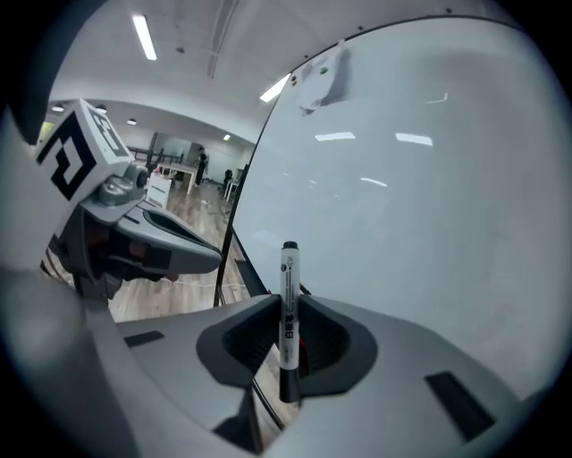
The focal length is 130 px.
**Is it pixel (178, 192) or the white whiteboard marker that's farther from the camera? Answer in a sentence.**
Of the two, pixel (178, 192) and the white whiteboard marker, the farther is pixel (178, 192).

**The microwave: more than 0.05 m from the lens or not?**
This image doesn't seem to have a microwave in it.

